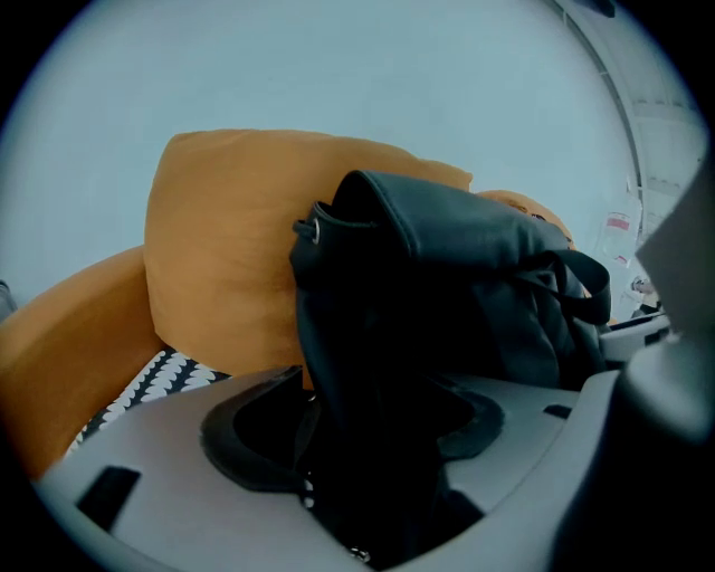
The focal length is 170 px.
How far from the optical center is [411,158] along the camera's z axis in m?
0.17

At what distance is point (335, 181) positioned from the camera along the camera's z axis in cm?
15.2

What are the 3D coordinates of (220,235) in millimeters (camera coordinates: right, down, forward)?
(-138, -50, 137)

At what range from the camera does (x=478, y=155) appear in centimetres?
34.0

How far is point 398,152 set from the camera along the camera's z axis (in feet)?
0.55

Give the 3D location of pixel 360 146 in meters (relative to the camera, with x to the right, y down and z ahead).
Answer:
(0.002, -0.153, 0.154)

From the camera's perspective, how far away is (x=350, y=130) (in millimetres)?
299

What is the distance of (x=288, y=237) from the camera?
15.0 cm

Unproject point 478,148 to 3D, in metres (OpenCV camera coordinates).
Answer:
(0.337, -0.387, 0.333)

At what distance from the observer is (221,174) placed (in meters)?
0.13

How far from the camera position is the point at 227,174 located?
13.0 centimetres

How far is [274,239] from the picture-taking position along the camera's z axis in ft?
0.49
